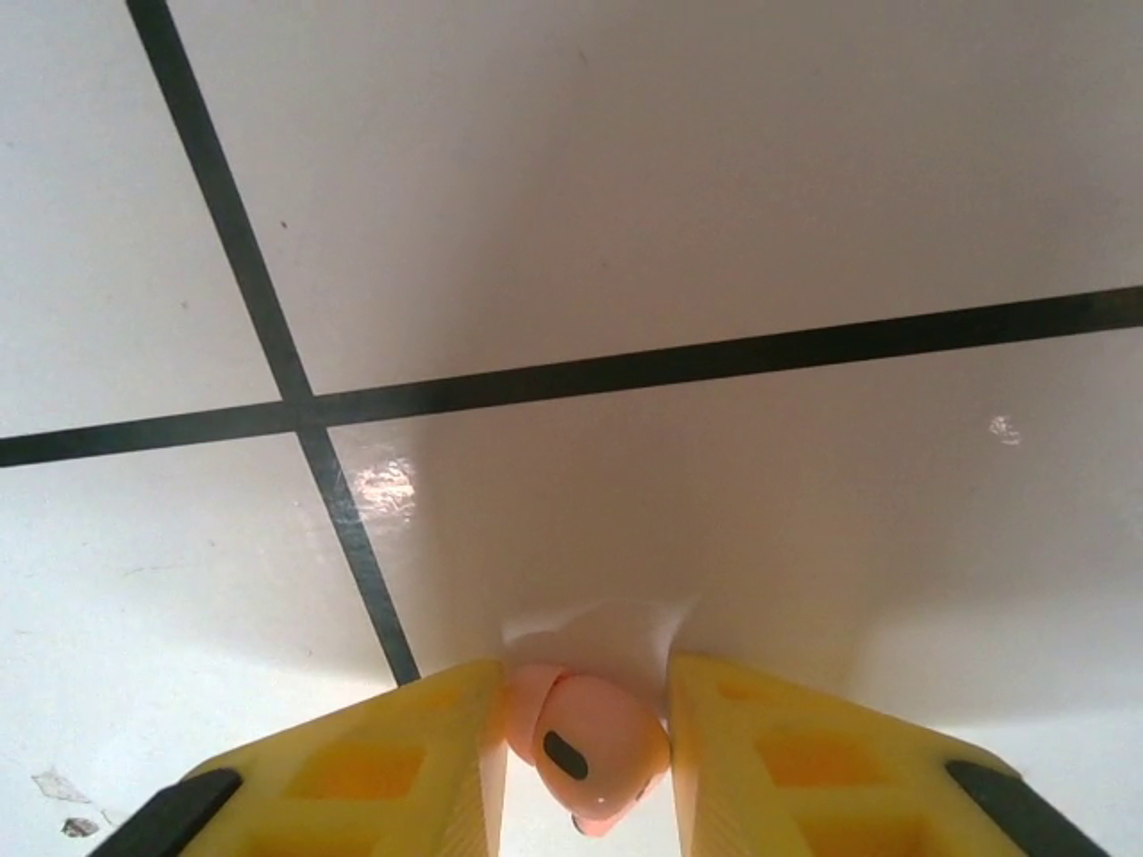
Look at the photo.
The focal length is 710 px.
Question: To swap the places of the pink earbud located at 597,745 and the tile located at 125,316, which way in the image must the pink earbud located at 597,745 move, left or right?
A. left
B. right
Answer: A

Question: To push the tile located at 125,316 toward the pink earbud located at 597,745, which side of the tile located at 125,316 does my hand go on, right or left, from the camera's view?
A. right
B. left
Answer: B

